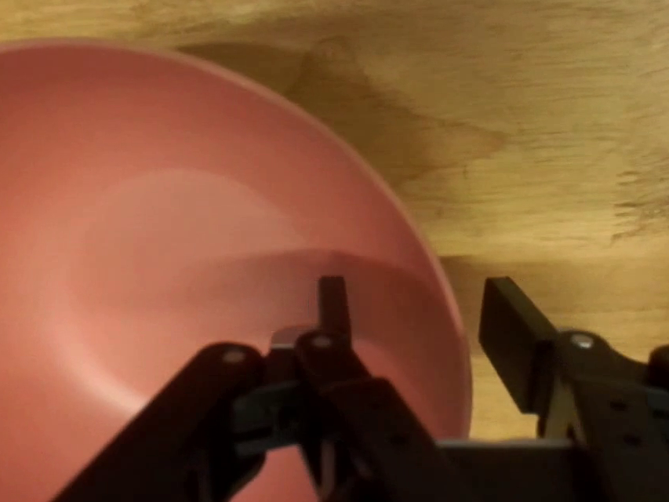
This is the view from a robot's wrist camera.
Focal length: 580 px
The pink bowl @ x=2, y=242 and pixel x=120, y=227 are 4 cm apart.
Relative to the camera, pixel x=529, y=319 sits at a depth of 14 cm.
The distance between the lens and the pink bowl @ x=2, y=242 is 19 cm.
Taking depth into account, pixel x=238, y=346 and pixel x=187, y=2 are 11 cm apart.
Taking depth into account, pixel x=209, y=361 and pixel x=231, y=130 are 8 cm apart.
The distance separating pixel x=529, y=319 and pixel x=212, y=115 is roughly 10 cm.
